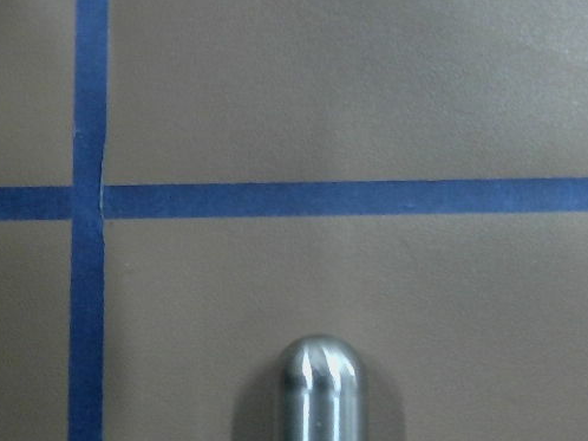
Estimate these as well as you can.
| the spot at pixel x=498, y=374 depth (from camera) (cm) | 15 |
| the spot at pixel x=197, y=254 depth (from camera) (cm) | 16 |
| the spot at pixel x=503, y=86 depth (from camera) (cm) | 16 |
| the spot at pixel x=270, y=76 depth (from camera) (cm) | 16 |
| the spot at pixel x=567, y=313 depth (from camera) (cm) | 15 |
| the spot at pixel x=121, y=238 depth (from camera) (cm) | 16 |
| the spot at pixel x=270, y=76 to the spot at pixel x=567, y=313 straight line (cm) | 11 |
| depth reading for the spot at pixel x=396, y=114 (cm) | 16 |
